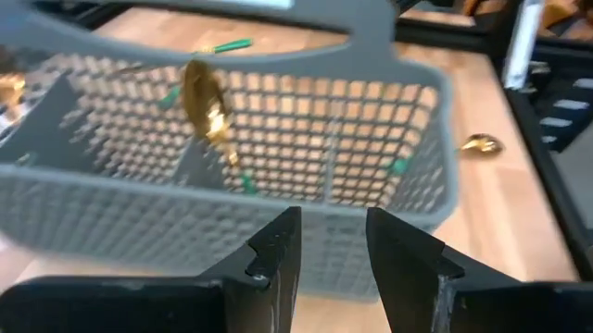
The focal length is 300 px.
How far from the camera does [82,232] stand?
0.634 feet

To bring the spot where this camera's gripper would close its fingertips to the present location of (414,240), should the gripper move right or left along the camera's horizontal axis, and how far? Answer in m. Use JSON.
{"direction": "right", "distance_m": 0.020}

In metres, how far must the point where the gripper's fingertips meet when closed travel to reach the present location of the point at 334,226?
0.043

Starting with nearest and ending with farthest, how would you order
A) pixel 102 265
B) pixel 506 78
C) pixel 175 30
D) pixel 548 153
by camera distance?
pixel 102 265 → pixel 548 153 → pixel 506 78 → pixel 175 30

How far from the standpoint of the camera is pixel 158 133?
23.7 centimetres

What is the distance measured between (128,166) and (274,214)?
18.3 centimetres

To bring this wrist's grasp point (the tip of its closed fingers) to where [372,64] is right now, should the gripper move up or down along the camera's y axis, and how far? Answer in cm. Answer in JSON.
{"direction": "up", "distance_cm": 8.3}

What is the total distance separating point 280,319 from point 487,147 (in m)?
0.373

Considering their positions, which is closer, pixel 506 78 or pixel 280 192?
pixel 280 192

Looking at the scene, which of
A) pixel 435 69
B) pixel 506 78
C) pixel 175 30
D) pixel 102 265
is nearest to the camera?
pixel 435 69

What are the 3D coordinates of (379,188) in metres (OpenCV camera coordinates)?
(0.068, 0.016, 0.253)

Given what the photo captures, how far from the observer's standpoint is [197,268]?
0.709ft

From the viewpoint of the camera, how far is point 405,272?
0.072 m

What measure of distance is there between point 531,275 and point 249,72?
292mm

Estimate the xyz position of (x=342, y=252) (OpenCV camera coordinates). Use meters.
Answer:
(0.025, 0.049, 0.174)

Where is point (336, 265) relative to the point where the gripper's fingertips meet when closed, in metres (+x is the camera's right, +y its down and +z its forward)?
(0.014, 0.042, 0.080)

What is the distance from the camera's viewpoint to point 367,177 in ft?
0.813

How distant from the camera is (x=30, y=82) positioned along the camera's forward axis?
21.0cm

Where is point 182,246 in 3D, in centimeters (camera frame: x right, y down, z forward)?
(-7.5, 4.9, 19.1)

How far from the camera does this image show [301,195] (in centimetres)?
27.4

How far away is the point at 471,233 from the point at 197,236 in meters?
0.253

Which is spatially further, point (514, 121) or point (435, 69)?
point (514, 121)

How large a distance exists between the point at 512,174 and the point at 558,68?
32.2 cm

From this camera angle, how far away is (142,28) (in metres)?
0.553

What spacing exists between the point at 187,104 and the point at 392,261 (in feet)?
0.528

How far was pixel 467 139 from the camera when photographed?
376 mm

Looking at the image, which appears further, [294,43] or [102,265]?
[294,43]
